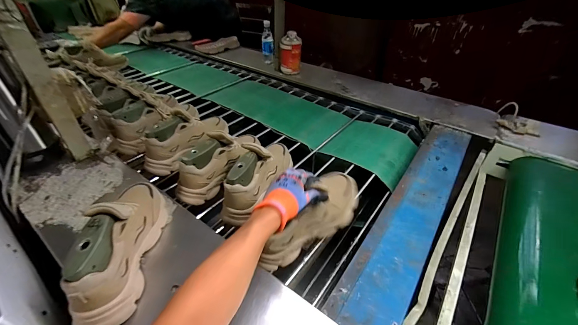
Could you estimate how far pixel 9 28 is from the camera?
0.536 m

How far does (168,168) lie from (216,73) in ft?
2.605

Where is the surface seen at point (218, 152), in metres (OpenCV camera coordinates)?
(-0.184, -0.027, 0.689)

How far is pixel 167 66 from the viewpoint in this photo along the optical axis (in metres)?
1.518

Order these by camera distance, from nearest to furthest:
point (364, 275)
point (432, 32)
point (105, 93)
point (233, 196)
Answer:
point (364, 275) → point (233, 196) → point (105, 93) → point (432, 32)

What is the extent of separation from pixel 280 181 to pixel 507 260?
1.888 feet

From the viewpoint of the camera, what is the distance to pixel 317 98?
122.3cm

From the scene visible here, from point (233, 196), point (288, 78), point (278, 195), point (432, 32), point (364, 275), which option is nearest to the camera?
point (278, 195)

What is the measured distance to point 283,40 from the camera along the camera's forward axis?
48.92 inches

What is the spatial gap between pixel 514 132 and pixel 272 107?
905mm

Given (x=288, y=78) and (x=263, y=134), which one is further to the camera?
(x=288, y=78)

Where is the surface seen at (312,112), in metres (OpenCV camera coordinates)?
(0.103, -0.216, 1.130)

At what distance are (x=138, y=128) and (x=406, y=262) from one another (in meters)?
0.839

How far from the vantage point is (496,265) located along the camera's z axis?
0.612 metres

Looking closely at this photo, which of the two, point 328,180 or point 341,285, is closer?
point 341,285

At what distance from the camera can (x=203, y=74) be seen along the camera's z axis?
139.0 cm

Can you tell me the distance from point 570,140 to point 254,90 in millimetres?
1197

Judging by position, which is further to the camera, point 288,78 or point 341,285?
point 288,78

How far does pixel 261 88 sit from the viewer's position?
1.275 metres

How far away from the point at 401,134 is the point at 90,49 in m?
1.601

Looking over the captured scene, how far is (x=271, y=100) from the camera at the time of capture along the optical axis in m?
1.189

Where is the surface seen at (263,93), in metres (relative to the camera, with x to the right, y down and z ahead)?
(-0.119, -0.327, 1.235)

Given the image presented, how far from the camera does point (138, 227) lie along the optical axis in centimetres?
49.7
